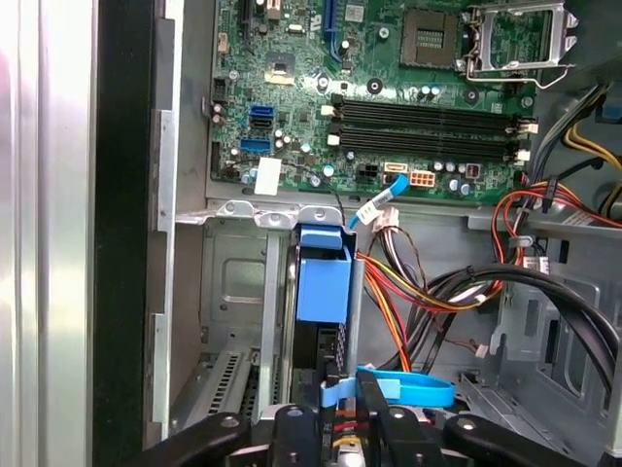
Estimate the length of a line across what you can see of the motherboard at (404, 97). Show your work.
Real span ≈ 24.3 cm
Opposite edges: (212, 86), (532, 105)
Span in pixels = √((532 - 212)² + (105 - 86)²) = 321 px
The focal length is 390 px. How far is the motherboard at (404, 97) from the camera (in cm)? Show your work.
Distance from the camera = focal length · real span / span in pixels = 390 · 24.3 / 321 = 29.5 cm
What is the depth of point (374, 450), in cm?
11.0
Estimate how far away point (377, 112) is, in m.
0.287
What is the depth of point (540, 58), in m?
0.284
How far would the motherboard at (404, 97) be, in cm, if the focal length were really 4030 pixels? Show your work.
Distance from the camera = focal length · real span / span in pixels = 4030 · 24.3 / 321 = 305.1 cm
